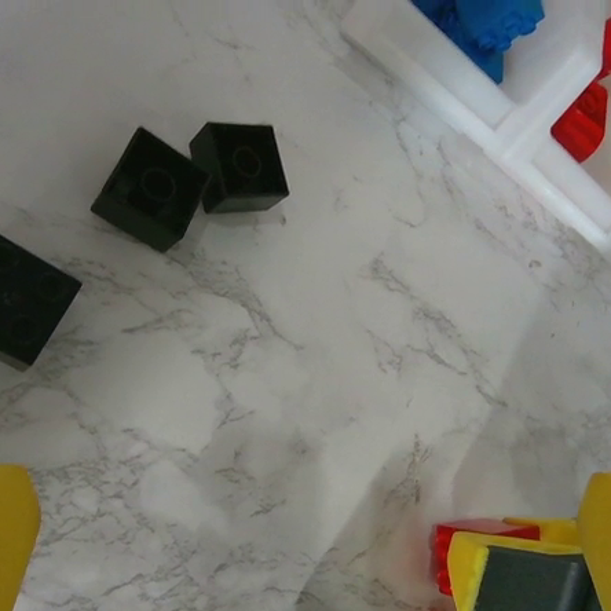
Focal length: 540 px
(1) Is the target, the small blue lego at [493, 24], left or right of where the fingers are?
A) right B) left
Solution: A
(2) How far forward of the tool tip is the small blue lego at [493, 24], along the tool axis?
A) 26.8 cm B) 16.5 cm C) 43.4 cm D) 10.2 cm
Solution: A
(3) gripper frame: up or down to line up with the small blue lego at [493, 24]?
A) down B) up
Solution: B
